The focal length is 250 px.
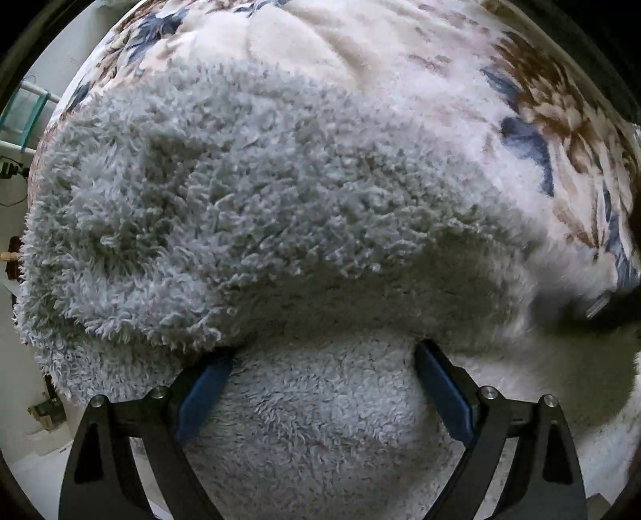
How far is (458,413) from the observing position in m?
0.056

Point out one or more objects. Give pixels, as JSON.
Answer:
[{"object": "pants", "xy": [248, 224]}, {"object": "white blanket", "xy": [401, 80]}]

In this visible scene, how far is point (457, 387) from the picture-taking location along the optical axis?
0.064 metres

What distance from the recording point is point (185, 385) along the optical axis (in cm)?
6.0
